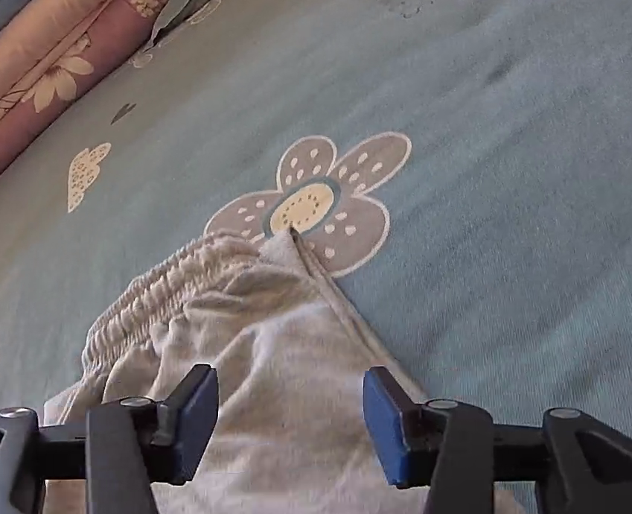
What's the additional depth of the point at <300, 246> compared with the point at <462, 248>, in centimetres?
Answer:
Roughly 5.0 cm.
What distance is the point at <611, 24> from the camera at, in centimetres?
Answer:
Roughly 29.1 cm from the viewpoint.
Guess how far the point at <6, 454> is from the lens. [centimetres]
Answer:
Estimated at 7.1 cm.
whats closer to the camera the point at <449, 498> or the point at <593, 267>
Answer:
The point at <449, 498> sits closer.
